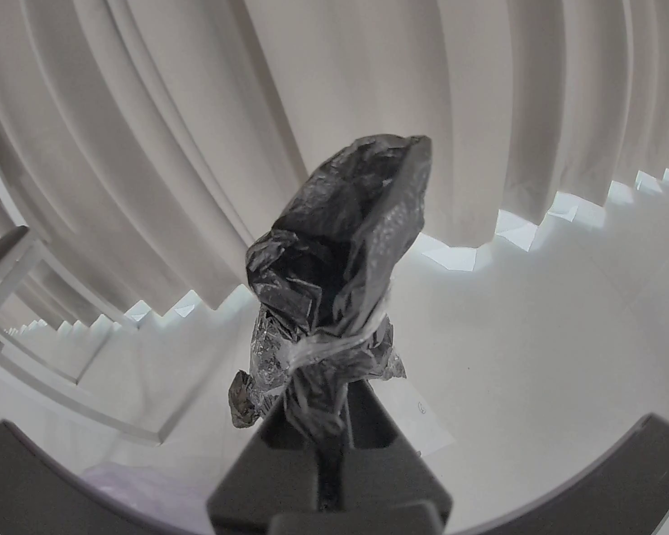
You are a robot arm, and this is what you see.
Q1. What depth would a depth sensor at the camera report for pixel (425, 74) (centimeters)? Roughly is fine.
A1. About 25 cm.

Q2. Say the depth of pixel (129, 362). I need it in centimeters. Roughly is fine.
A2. About 49 cm.

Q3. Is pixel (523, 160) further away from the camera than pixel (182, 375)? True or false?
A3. False.

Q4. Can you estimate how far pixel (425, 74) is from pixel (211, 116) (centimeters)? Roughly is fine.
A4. About 30 cm.

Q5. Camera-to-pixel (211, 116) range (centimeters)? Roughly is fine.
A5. About 23 cm.

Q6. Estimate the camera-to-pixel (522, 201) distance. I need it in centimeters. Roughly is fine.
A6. About 40 cm.

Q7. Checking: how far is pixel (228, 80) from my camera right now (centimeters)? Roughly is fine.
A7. About 22 cm.

